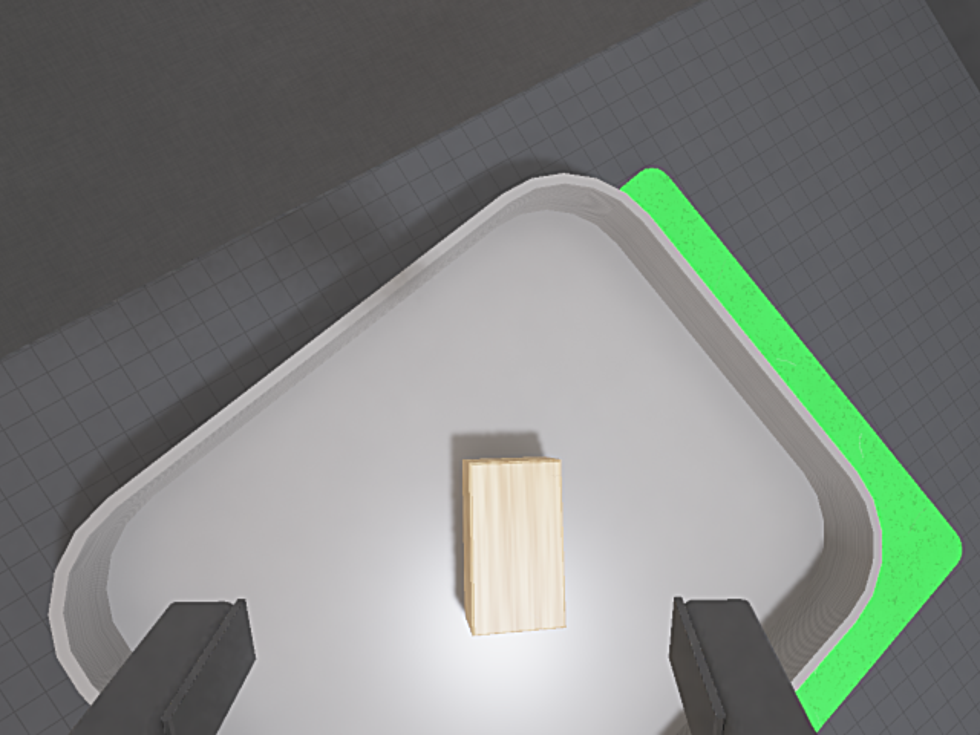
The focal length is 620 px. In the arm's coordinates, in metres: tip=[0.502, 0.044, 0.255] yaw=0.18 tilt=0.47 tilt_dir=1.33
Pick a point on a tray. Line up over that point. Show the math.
Tray: pixel (380, 493)
Spot straight below the gripper: (416, 494)
Error right in the picture ≈ -0.017 m
Error up in the picture ≈ 0.000 m
Picture right, in the arm's axes = (cos(yaw), sin(yaw)) = (cos(0.18), sin(0.18)) = (0.984, 0.179)
Picture up, in the arm's axes = (-sin(yaw), cos(yaw)) = (-0.179, 0.984)
Move = error right * picture right + error up * picture up = -0.017 * (0.984, 0.179) + 0.000 * (-0.179, 0.984) = (-0.017, -0.003) m
Goal = tip + move = (0.502, 0.044) + (-0.017, -0.003) = (0.485, 0.041) m
Distance to move = sqrt((-0.017)^2 + (-0.003)^2) = 0.017 m
Lined up to begin with (within 0.02 m)? 0.017 < 0.02, so yes
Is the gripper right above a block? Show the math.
Block: pixel (513, 545)
Spot straight below the gripper: (416, 494)
Error right in the picture ≈ 0.042 m
Error up in the picture ≈ -0.021 m
Picture right, in the arm's axes = (cos(yaw), sin(yaw)) = (cos(0.18), sin(0.18)) = (0.984, 0.179)
Picture up, in the arm's axes = (-sin(yaw), cos(yaw)) = (-0.179, 0.984)
Move = error right * picture right + error up * picture up = 0.042 * (0.984, 0.179) + (-0.021) * (-0.179, 0.984) = (0.045, -0.013) m
Goal = tip + move = (0.502, 0.044) + (0.045, -0.013) = (0.547, 0.031) m
Distance to move = sqrt(0.045^2 + (-0.013)^2) = 0.047 m
Lined up (within 0.02 m)? 0.047 >= 0.02, so no
